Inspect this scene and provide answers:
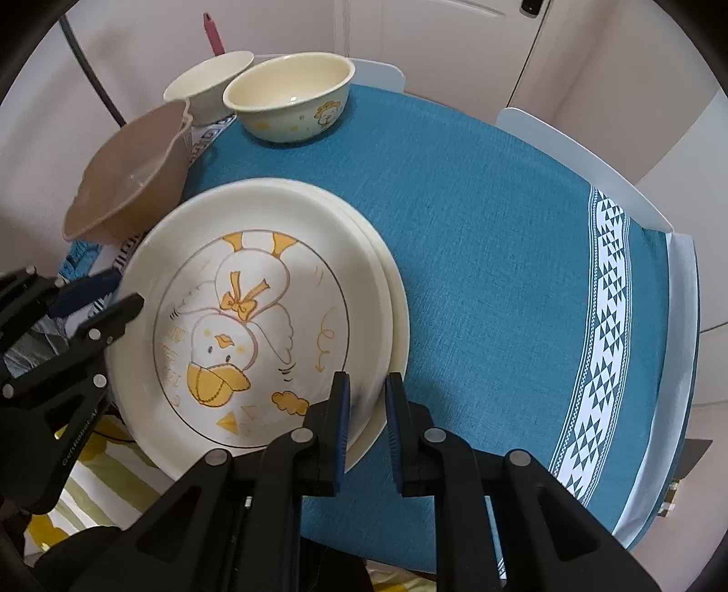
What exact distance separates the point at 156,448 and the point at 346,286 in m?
0.150

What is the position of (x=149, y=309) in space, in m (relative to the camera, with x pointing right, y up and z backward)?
(-0.149, 0.000, -0.152)

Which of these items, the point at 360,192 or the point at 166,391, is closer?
the point at 166,391

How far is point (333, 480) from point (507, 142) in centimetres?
28.9

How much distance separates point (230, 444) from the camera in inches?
5.32

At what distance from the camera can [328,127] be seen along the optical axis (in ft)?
0.663

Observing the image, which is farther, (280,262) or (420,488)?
(280,262)

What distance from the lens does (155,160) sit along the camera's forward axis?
0.673 feet

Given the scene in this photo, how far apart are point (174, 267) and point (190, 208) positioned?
4.3 cm

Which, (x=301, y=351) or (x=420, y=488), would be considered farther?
(x=301, y=351)

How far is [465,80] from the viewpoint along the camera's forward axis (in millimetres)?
734

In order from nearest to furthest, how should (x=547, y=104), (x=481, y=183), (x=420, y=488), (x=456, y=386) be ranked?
(x=420, y=488) < (x=456, y=386) < (x=481, y=183) < (x=547, y=104)

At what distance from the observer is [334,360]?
14.1 centimetres

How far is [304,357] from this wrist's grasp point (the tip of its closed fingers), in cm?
4.0

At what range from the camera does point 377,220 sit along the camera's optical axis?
0.600 feet

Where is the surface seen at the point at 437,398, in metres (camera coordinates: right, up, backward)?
(0.043, -0.052, -0.153)

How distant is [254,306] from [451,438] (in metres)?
0.135

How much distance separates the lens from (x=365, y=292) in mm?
134

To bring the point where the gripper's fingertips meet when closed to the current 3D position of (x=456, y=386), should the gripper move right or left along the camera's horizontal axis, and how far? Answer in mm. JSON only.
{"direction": "right", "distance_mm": 53}

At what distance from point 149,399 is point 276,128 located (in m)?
0.215

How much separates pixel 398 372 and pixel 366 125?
0.212 m

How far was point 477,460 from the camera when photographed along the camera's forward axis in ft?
0.226

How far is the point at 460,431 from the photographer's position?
5.77 inches

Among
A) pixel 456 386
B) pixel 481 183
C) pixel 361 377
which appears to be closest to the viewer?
pixel 361 377

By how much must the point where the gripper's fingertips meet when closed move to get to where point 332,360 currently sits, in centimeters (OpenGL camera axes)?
(-1.8, 1.0, -1.2)

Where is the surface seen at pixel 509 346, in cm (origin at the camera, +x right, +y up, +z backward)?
(9.3, -2.4, -16.0)

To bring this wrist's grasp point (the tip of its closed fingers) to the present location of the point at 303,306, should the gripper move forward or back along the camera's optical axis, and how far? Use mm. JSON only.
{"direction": "forward", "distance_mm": 27}
